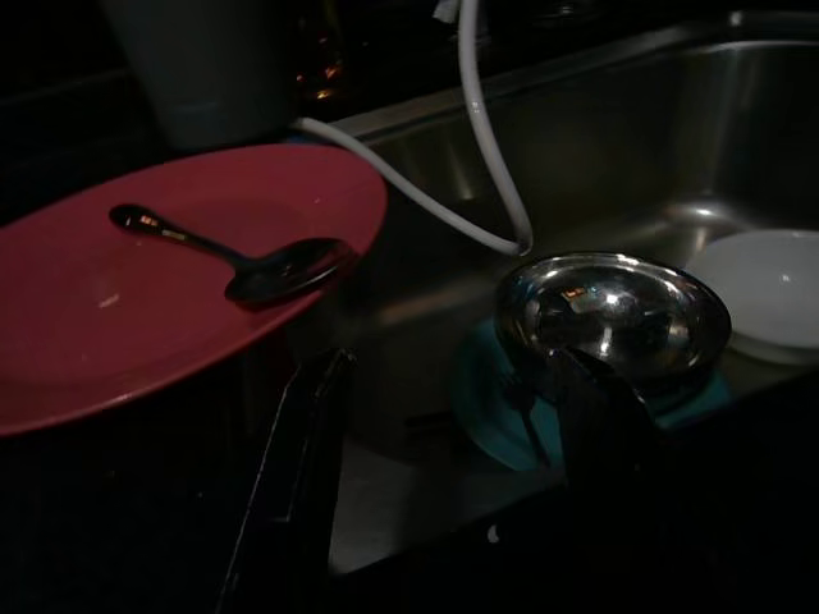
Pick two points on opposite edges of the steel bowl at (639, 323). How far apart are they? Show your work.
Physical span ≈ 16.4 cm
Opposite edges: (495, 325), (730, 323)
Span in pixels = √((730 - 495)² + (325 - 323)²) = 235 px
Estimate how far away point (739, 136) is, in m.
0.50
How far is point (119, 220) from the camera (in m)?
0.27
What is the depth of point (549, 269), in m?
0.43
